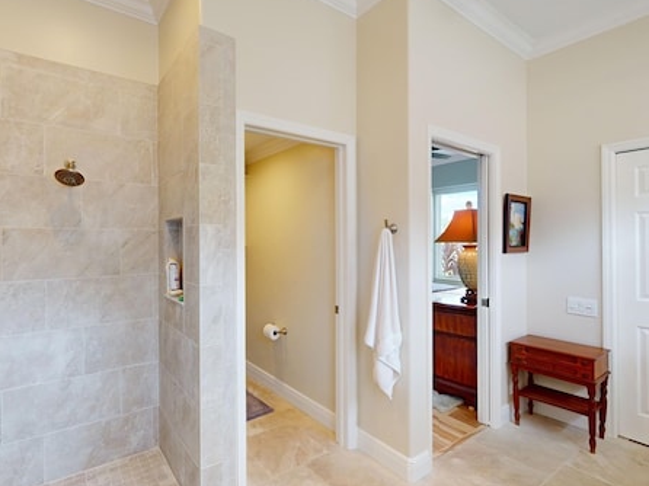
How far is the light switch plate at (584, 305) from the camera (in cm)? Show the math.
Edge pixels: (565, 304), (598, 309)
Physical size ~ 24.7 cm
Apparent size = sqrt((598 - 565)**2 + (309 - 304)**2) = 33 px
Focal length ~ 360 px
Depth = focal length * physical size / apparent size = 360 * 24.7 / 33 = 269.5 cm
